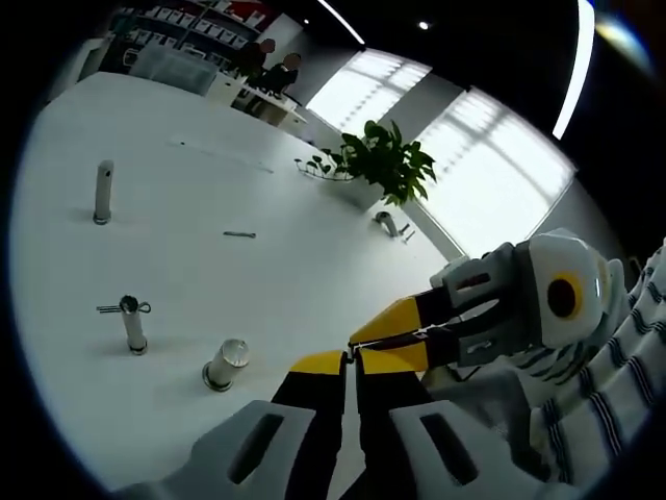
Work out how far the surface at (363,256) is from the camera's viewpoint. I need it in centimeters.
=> 53.2 cm.
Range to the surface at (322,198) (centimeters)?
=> Approximately 63.9 cm.
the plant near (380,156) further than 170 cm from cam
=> No
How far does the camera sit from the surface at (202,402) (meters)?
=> Looks like 0.112 m.
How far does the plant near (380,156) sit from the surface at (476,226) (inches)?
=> Somewhere around 71.6 in.
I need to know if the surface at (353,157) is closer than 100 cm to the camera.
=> Yes
